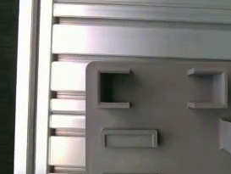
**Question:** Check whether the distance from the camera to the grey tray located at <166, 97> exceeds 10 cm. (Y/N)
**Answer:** Y

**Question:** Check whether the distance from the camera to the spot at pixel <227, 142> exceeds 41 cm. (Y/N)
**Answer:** N

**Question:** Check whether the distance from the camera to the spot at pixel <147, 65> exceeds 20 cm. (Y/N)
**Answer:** Y

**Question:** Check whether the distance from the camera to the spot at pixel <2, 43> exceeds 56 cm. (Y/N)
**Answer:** Y

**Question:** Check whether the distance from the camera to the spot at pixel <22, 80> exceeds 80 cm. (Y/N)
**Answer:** N

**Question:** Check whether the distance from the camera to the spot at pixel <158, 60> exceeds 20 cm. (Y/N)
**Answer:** Y

